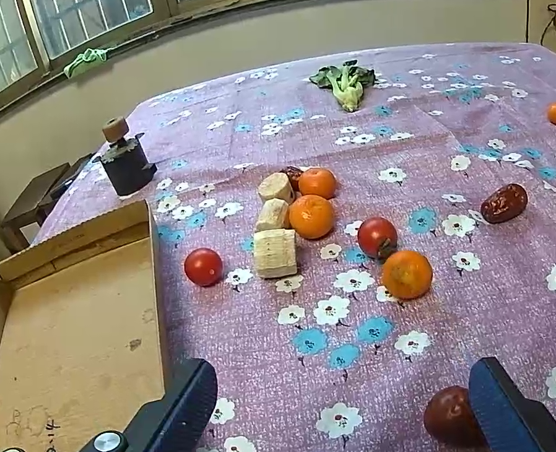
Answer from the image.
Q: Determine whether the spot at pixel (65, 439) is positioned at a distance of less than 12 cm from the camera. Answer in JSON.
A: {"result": false}
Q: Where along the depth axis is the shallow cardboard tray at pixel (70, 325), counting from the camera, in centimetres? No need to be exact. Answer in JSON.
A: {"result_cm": 29}
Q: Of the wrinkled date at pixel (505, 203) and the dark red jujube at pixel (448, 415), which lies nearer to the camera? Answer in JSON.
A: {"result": "dark red jujube"}
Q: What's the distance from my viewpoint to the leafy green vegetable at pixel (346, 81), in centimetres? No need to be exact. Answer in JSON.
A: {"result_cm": 53}
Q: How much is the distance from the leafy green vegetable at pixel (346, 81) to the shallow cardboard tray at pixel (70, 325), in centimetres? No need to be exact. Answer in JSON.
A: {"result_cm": 47}
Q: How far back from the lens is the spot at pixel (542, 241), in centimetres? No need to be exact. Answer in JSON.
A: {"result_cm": 24}
